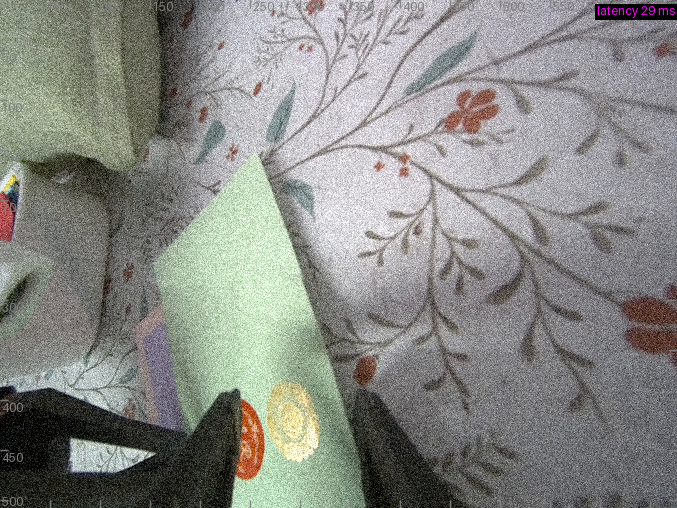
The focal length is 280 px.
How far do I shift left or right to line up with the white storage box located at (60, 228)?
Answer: 18.6 centimeters left
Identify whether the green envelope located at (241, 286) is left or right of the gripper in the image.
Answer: left
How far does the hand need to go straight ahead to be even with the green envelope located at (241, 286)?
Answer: 5.4 centimeters
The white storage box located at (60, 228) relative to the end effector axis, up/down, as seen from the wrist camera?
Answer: 0.2 centimeters up
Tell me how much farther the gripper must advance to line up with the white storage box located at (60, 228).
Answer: 14.1 centimeters
